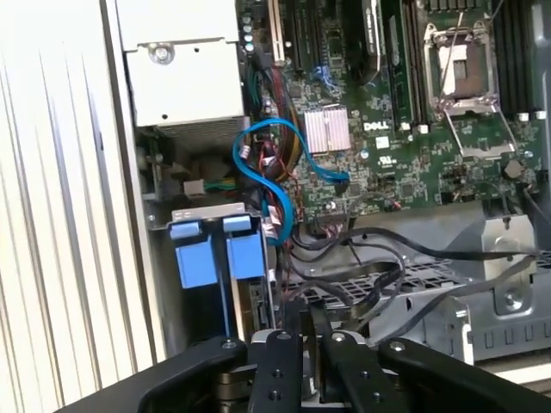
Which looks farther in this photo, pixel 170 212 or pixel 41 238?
pixel 41 238

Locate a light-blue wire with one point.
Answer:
(285, 206)

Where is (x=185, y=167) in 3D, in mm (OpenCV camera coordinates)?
(-74, -37, 285)

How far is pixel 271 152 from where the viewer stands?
0.313 metres

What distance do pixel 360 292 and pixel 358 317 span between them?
0.107 ft

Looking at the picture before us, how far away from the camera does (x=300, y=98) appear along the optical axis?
0.349 m

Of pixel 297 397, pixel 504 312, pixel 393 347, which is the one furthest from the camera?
pixel 504 312

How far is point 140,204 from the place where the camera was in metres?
0.194

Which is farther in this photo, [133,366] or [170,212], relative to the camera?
[133,366]

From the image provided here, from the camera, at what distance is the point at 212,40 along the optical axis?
19.7cm

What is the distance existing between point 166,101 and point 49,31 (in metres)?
0.247

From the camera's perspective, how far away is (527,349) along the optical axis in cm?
29.8

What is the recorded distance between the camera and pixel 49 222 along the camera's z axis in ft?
1.126

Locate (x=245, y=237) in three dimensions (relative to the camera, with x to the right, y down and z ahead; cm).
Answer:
(-1.8, 1.7, 21.3)

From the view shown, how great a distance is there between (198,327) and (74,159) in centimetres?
21.2

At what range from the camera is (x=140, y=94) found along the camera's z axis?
0.194 metres

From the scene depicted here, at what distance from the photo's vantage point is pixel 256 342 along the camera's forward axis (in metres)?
0.113

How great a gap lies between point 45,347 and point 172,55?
32.6 centimetres
